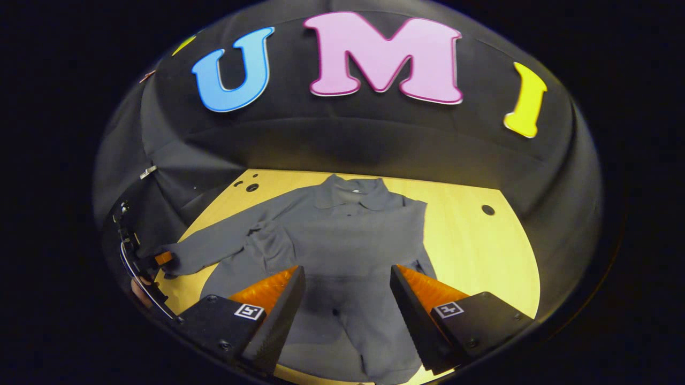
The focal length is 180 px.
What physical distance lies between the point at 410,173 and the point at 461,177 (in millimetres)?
194

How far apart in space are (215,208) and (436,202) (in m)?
0.76

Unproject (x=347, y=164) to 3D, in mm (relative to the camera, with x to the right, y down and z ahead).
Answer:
(12, -124, 570)

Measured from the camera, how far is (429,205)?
47.0cm

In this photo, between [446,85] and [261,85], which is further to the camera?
[261,85]

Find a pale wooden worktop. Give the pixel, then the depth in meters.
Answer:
(482,251), 0.309 meters

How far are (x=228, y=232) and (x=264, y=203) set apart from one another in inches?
6.14

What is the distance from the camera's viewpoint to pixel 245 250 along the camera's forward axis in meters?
0.35

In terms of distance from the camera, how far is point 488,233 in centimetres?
34.8

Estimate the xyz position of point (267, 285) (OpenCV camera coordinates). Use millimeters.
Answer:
(-55, 74, 101)

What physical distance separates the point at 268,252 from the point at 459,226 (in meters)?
0.50

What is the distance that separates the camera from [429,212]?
1.472 feet

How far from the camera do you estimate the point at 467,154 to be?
410mm

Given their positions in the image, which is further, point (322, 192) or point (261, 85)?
point (322, 192)

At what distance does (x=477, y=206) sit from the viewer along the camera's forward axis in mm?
440

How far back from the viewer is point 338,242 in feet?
1.24

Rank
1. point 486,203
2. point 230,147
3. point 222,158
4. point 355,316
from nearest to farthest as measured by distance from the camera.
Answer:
point 355,316 < point 486,203 < point 230,147 < point 222,158

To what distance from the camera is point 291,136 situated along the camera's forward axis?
48.4cm

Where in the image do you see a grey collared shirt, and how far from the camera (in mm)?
(348,235), 393 mm
